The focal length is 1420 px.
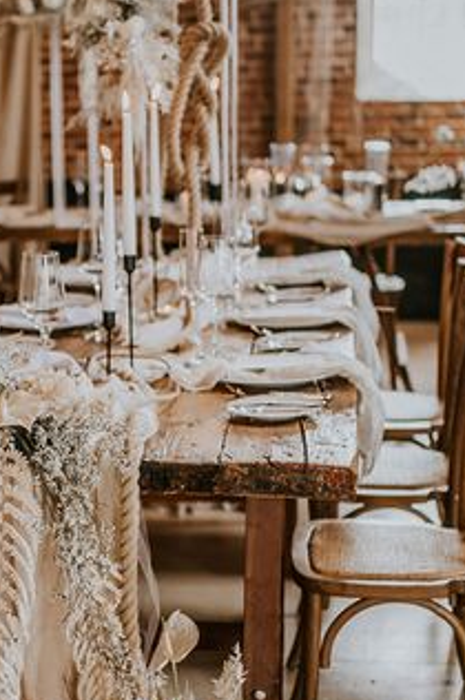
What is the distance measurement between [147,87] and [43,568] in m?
2.34

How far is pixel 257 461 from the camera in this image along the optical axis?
2371 mm

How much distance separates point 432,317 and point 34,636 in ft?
20.5

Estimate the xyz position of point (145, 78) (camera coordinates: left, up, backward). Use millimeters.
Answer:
(266, 818, -4358)

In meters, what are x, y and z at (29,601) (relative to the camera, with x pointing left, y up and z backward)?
(0.30, -0.38, -2.11)

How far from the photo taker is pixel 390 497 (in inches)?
131

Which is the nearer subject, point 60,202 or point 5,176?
point 60,202

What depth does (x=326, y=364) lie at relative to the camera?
2.88 m

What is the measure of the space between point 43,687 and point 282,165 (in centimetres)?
433

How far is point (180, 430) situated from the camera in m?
2.55

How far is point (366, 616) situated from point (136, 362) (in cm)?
110

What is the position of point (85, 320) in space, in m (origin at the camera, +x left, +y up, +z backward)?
(0.37, 0.08, -3.59)

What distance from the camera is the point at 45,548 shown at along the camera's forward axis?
7.25 ft

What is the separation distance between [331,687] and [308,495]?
3.57 feet

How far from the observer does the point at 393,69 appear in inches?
334

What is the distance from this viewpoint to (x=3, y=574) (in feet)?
6.85

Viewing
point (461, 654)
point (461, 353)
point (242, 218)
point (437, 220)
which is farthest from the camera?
point (437, 220)

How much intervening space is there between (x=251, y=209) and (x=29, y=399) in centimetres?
237

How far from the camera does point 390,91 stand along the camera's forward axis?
8.47 m

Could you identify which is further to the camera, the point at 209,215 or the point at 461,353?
the point at 209,215

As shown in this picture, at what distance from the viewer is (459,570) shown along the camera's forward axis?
2.70m

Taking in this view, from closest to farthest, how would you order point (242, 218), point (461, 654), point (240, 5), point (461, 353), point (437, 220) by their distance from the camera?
point (461, 654) < point (461, 353) < point (242, 218) < point (437, 220) < point (240, 5)
